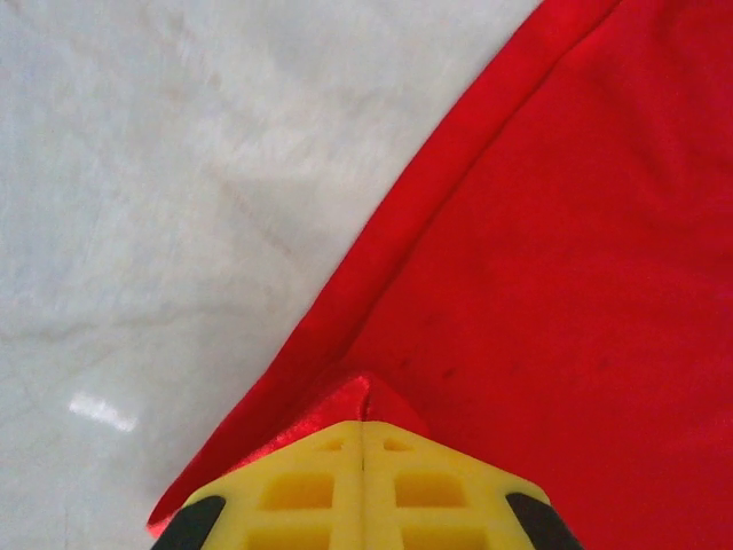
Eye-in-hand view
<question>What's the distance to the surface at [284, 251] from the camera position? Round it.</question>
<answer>15 cm</answer>
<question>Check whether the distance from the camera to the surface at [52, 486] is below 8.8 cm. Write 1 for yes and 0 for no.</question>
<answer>0</answer>
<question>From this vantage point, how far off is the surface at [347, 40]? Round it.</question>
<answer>15 cm</answer>
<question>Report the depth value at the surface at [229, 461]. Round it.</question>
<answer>15 cm</answer>
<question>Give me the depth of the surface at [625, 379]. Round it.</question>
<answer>18 cm</answer>
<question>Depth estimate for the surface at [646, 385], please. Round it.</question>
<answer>18 cm</answer>
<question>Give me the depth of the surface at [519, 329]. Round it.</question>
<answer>17 cm</answer>
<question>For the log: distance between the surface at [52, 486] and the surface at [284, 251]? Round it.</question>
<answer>11 cm</answer>
